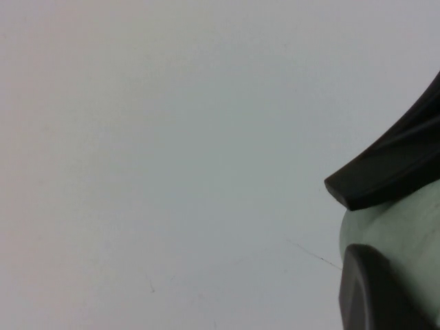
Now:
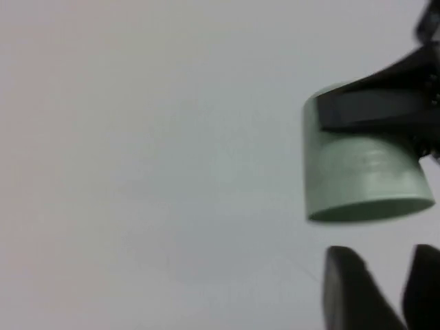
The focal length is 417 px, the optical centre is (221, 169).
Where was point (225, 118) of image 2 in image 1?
[189, 102]
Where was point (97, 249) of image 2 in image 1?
[53, 291]
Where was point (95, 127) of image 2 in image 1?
[22, 139]
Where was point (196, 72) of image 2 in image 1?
[143, 49]
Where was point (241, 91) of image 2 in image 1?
[204, 64]
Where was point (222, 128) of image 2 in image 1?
[187, 115]
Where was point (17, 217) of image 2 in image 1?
out of view
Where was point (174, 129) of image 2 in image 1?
[127, 125]
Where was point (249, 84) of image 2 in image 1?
[212, 54]
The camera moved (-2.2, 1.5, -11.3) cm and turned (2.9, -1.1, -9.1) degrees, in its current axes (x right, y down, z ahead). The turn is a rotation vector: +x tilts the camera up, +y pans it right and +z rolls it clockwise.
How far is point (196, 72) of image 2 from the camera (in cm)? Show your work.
In image 1: (143, 49)
Lens distortion: small
Corrected for the turn = (143, 49) rotated by (-2.9, 1.1, 9.1) degrees = (170, 62)
Parallax in x = 170 - 196 = -26 px
Pixels from centre = 170 - 221 = -51 px
Depth = (focal length * move right - pixels from centre * move ahead) / parallax = (417 * (-2.2) - (-51) * (-11.3)) / (-26) = (-917.4 - 576.3) / (-26) = -1493.7 / (-26) = 57.5 cm
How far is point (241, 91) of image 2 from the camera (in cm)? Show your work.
In image 1: (204, 64)
Lens distortion: small
Corrected for the turn = (204, 64) rotated by (-2.9, 1.1, 9.1) degrees = (227, 85)
Parallax in x = 227 - 241 = -14 px
Pixels from centre = 227 - 221 = 6 px
Depth = (focal length * move right - pixels from centre * move ahead) / parallax = (417 * (-2.2) - 6 * (-11.3)) / (-14) = (-917.4 - (-67.8)) / (-14) = -849.6 / (-14) = 60.7 cm
